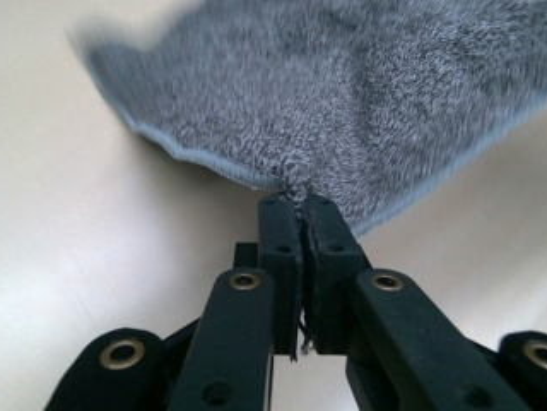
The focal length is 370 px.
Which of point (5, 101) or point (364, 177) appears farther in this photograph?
point (5, 101)

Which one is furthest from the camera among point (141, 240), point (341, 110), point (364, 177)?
point (141, 240)

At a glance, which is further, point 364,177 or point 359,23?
point 359,23

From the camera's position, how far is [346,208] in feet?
0.479

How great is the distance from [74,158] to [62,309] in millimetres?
99

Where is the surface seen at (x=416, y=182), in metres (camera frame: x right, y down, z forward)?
(0.056, -0.009, 0.147)

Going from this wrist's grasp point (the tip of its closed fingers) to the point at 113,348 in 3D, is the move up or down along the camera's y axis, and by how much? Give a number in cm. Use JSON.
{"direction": "down", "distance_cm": 1.7}

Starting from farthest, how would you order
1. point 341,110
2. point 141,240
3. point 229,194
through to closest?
1. point 229,194
2. point 141,240
3. point 341,110

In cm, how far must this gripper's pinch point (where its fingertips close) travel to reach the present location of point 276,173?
5.2

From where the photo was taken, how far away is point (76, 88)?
266mm

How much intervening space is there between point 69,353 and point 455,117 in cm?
20.8

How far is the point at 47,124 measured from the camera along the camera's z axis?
0.801 feet

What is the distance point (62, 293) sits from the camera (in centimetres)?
18.6

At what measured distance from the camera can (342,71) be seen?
8.07 inches

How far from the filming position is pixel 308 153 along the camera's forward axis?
0.169 m

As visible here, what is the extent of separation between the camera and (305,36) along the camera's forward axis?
9.04 inches

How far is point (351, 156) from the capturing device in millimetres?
167

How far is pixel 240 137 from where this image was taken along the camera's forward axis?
182 mm

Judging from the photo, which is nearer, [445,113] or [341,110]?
[445,113]

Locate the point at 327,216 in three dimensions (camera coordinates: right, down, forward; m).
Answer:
(0.014, 0.003, 0.097)

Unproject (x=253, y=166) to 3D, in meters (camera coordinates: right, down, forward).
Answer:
(-0.009, -0.017, 0.165)

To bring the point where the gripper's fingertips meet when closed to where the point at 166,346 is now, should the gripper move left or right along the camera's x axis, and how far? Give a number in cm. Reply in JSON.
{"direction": "left", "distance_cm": 2.6}

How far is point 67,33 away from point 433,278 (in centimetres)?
33.3

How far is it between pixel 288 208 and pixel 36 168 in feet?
0.628

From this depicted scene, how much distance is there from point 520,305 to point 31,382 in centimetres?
25.9

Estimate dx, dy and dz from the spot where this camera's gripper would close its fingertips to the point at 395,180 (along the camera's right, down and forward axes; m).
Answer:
(0.043, -0.016, 0.038)

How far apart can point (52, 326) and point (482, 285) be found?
0.777 ft
